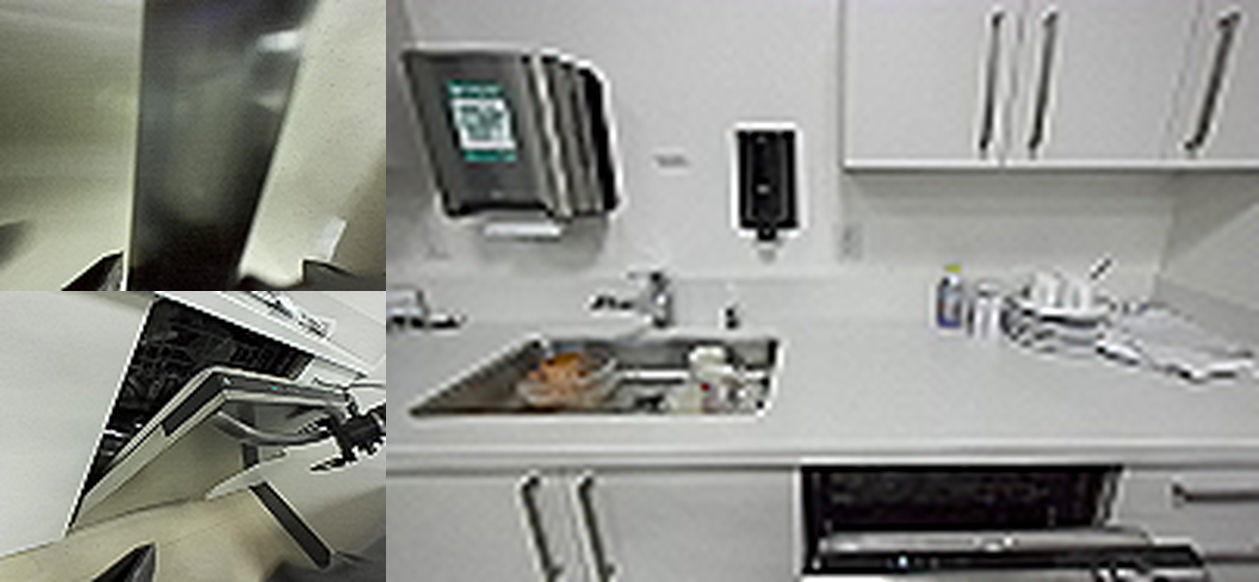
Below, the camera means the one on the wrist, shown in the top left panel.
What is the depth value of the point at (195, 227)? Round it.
0.08 m, roughly.
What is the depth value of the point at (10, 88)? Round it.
0.15 m, roughly.
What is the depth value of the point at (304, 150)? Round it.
0.67 m, roughly.
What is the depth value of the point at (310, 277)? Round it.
0.08 m, roughly.
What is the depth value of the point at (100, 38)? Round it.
0.17 m, roughly.
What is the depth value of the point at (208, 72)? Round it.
0.07 m, roughly.
